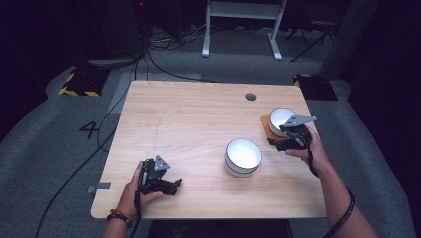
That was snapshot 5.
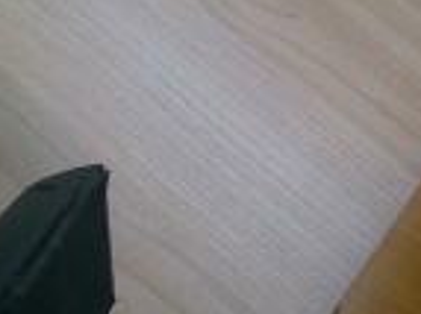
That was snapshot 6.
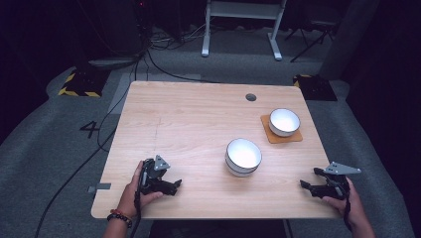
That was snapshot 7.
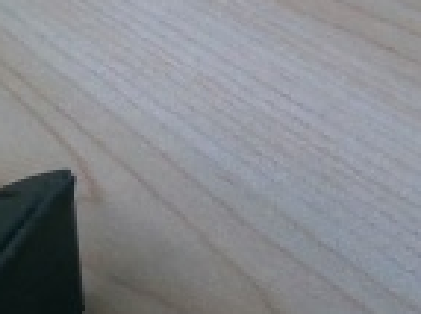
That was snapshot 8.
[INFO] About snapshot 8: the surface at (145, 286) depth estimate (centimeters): 11
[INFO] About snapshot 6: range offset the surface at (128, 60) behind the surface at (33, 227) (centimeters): 14
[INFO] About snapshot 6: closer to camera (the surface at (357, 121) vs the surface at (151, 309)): surface at (151, 309)
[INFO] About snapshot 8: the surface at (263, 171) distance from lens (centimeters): 11
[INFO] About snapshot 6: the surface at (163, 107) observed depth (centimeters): 21
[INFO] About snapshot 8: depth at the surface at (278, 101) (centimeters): 12
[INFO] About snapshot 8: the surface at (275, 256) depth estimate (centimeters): 11
